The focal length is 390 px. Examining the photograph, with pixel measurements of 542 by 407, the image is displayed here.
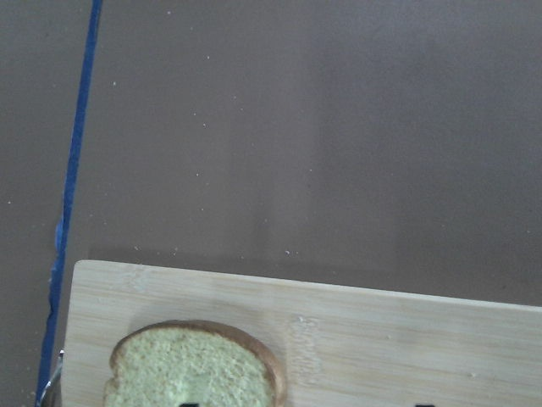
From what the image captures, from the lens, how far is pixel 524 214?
0.702 ft

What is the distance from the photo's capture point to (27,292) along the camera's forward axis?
0.982 ft

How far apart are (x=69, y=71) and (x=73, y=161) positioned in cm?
7.4

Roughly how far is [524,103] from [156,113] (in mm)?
236

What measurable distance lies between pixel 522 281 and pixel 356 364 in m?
0.100

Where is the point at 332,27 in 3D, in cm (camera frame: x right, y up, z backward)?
(3.9, 11.3, -25.4)

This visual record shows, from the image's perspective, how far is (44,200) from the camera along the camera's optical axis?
30.4 centimetres

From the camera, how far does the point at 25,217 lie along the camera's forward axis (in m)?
0.308

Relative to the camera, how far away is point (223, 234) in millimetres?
261

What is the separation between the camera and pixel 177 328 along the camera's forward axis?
0.225 m

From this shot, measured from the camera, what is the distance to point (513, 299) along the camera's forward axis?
21.2cm

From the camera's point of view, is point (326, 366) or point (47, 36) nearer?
point (326, 366)

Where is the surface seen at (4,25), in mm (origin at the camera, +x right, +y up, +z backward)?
(-231, 153, -336)

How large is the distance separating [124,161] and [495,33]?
255 millimetres

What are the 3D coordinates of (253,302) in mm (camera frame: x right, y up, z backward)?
(-11, -60, -235)

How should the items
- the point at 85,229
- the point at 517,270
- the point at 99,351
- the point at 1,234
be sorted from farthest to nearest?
the point at 1,234
the point at 85,229
the point at 99,351
the point at 517,270

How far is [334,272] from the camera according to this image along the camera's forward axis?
23.9 cm

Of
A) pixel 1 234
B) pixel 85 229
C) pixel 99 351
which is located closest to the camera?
pixel 99 351

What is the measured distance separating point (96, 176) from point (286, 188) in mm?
148

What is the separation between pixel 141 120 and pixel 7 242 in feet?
0.488

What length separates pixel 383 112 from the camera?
240 mm

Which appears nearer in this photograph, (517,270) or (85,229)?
(517,270)

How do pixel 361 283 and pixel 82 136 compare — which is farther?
pixel 82 136
